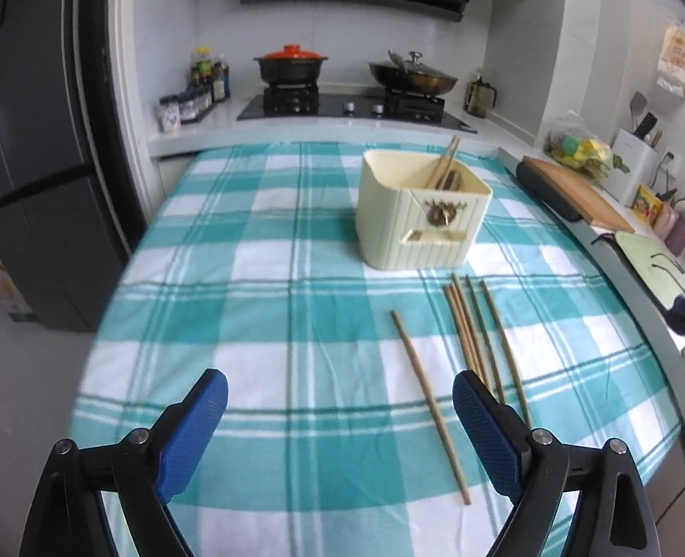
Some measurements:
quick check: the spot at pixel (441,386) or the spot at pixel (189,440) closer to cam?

The spot at pixel (189,440).

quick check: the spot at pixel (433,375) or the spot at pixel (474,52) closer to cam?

The spot at pixel (433,375).

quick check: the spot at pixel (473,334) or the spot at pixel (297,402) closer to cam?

The spot at pixel (297,402).

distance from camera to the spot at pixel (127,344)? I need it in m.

Around 0.283 m.

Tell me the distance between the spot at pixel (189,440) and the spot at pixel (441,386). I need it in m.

Around 0.265 m.

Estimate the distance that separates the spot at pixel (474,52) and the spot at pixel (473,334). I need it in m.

Around 1.362 m.

